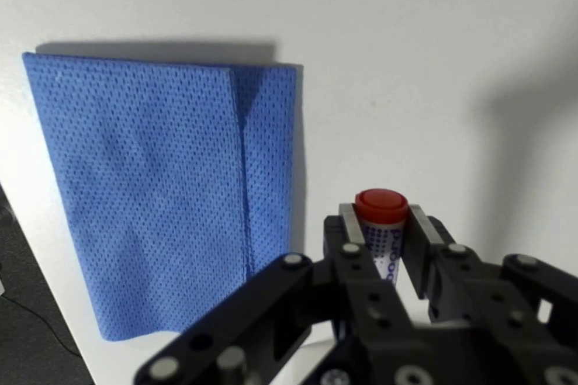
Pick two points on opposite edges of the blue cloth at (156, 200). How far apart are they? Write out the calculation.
Real size ≈ 13.1 cm
Endpoints: (61, 196), (289, 207)
Apparent size = sqrt((289 - 61)^2 + (207 - 196)^2) = 228 px
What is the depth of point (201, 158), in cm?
23.1
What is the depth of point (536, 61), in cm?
20.6
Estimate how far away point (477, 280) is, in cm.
10.9
